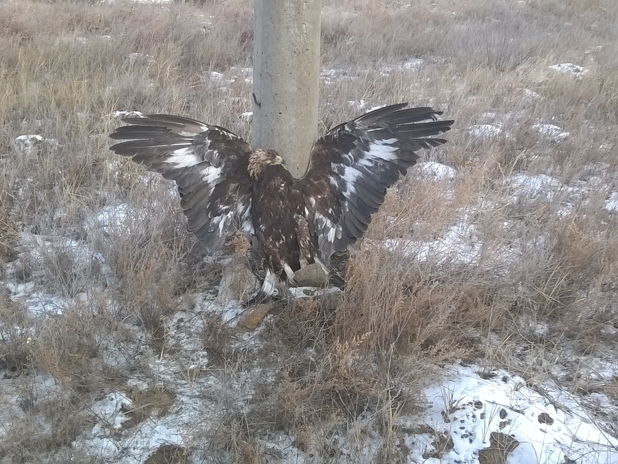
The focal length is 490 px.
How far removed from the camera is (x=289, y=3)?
289 centimetres

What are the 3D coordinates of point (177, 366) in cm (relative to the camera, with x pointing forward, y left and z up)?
(274, 74, -75)

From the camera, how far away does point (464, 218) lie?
13.7 feet

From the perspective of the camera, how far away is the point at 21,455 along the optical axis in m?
2.12

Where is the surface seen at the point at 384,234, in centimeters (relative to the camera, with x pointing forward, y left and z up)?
(378, -58, -2)

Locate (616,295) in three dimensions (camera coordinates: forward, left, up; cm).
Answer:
(325, -204, -42)

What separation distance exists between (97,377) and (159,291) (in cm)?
68

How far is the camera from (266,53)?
301cm

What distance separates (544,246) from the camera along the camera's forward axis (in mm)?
3674

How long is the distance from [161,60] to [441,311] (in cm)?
600

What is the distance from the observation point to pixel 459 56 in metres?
8.47

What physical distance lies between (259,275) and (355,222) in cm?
75

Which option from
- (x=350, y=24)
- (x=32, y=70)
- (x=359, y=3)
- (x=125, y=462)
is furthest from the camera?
(x=359, y=3)

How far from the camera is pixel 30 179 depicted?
14.1 ft

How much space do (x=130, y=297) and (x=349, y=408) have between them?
5.05 feet

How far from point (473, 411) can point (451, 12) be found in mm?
11922

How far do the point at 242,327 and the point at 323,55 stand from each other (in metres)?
6.53

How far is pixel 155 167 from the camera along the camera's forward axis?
296cm

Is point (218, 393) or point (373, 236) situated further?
point (373, 236)

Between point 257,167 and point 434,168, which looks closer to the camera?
point 257,167

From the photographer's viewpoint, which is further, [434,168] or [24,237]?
[434,168]

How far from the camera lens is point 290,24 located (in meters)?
2.93

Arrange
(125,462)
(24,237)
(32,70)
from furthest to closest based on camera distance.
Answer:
(32,70) → (24,237) → (125,462)
